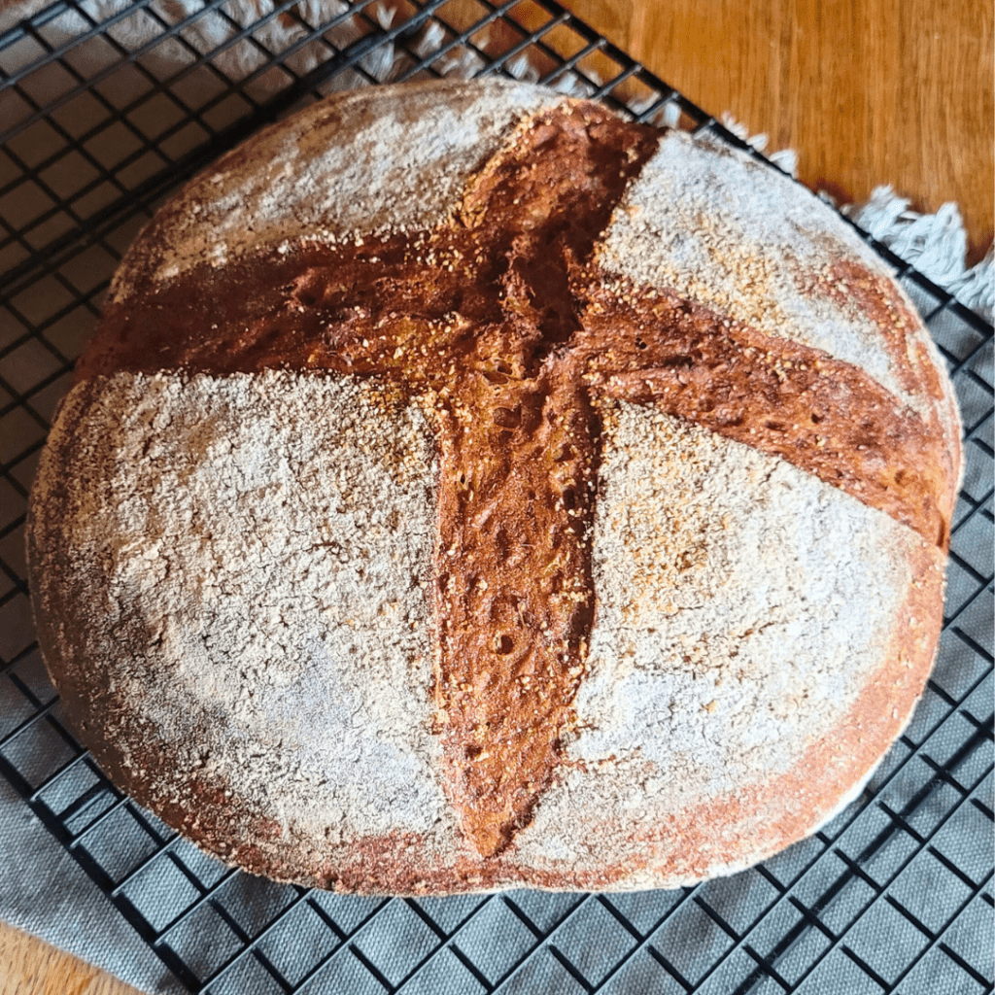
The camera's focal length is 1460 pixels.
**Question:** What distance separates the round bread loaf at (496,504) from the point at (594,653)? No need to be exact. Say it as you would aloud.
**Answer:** forty-six millimetres

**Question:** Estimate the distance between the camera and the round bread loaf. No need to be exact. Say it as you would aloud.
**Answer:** three hundred eighty millimetres

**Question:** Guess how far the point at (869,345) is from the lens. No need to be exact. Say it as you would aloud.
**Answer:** four hundred five millimetres

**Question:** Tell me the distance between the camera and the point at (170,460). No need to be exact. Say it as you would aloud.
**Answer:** three hundred eighty-five millimetres

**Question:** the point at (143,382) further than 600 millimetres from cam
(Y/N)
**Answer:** N

